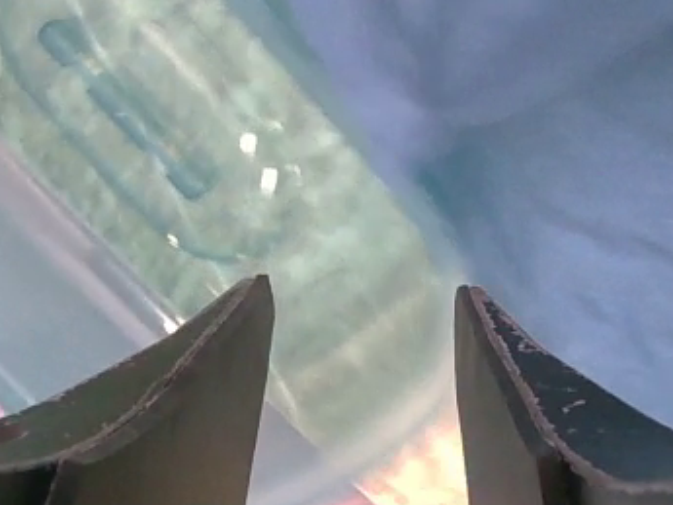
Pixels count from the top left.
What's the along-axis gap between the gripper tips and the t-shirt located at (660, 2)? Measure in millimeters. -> 144 millimeters
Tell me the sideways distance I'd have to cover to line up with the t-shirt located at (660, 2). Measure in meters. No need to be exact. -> right by 0.10 meters
